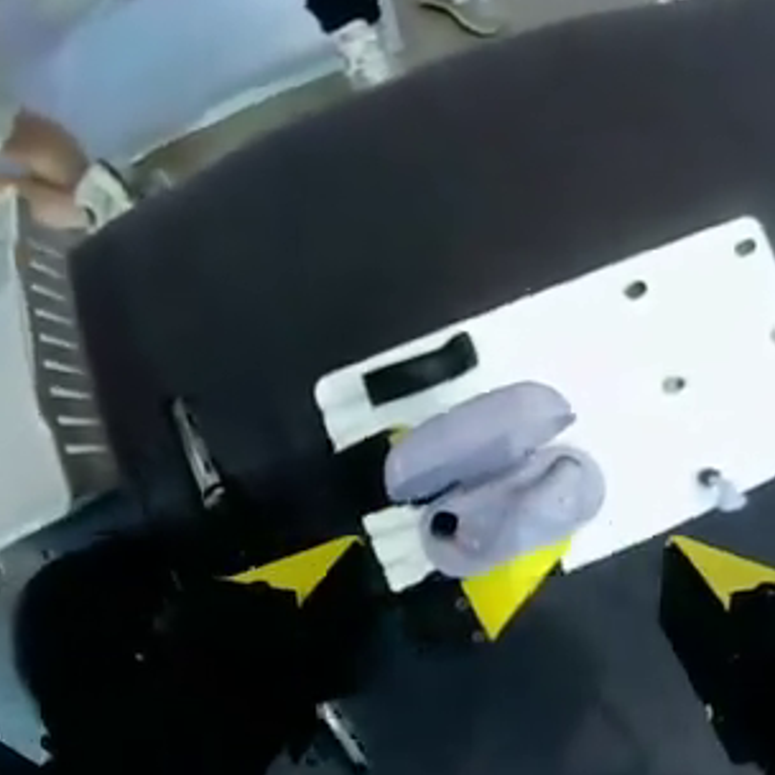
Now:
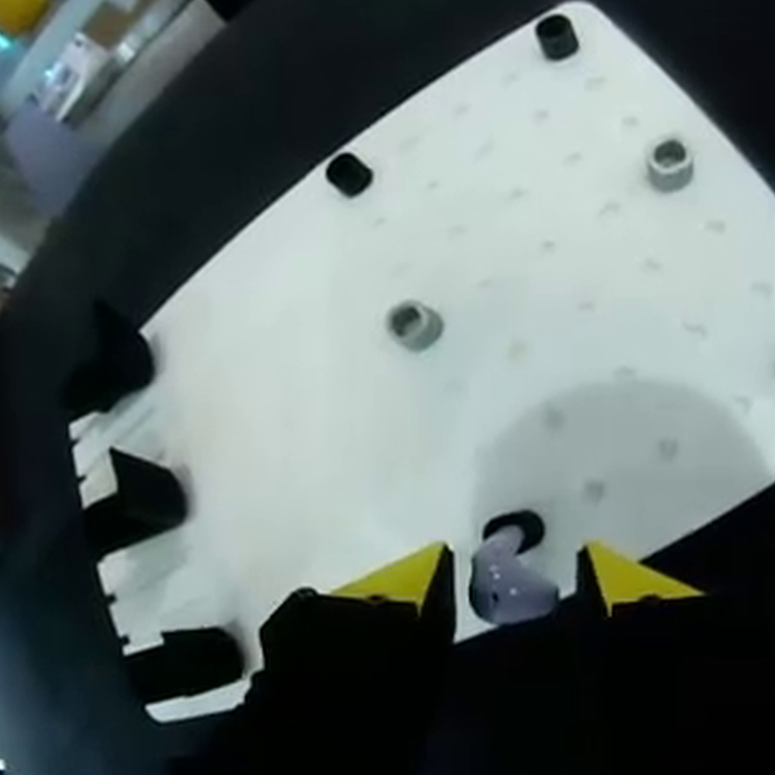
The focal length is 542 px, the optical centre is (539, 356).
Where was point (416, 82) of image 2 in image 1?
[662, 230]
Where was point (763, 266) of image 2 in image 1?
out of view
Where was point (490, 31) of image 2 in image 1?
[703, 211]
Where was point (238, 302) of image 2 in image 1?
[550, 341]
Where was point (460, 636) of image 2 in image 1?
[680, 522]
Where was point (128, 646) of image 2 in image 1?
[395, 573]
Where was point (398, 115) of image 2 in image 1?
[659, 255]
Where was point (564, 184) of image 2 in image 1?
[743, 330]
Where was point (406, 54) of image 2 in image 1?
[652, 203]
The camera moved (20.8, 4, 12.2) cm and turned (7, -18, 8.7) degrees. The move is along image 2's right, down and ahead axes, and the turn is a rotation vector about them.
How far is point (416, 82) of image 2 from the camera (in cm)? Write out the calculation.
Match in image 1: (662, 230)
Lens distortion: too large to triangulate
Depth by eye ≈ 17.3 cm
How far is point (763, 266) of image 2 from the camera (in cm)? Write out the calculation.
Match in image 1: out of view, so can't triangulate
Depth by eye ≈ 12.0 cm
